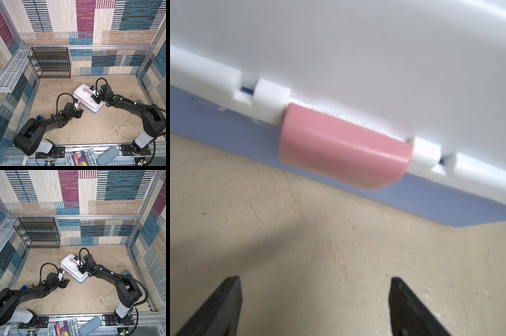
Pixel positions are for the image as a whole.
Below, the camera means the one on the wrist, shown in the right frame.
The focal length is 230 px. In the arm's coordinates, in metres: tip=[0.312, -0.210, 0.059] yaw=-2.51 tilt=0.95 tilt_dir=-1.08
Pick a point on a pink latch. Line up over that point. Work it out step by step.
Pink latch: at (344, 151)
Spot straight below the gripper: (296, 289)
Error right in the picture ≈ 0.004 m
Error up in the picture ≈ 0.041 m
Picture right, in the arm's axes = (cos(yaw), sin(yaw)) = (cos(-2.51), sin(-2.51)) = (-0.807, -0.590)
Picture up, in the arm's axes = (-sin(yaw), cos(yaw)) = (0.590, -0.807)
Move = error right · picture right + error up · picture up = 0.004 · (-0.807, -0.590) + 0.041 · (0.590, -0.807) = (0.021, -0.035) m
Goal = tip + move = (0.312, -0.210) + (0.021, -0.035) = (0.333, -0.245) m
Length of the move = √(0.021² + (-0.035)²) = 0.041 m
Lined up to begin with (within 0.02 m)? 0.041 ≥ 0.02, so no
